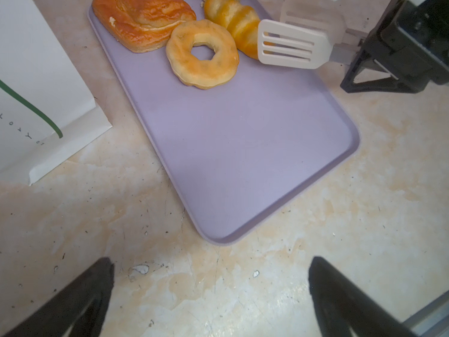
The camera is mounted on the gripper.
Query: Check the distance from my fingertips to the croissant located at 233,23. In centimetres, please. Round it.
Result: 31
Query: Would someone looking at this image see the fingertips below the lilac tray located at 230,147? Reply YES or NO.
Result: YES
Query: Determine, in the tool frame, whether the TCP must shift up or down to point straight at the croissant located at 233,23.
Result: up
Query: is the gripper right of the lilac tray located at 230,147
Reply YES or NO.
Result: NO
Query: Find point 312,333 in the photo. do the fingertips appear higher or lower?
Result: higher
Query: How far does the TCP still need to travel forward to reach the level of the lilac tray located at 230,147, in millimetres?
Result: 181
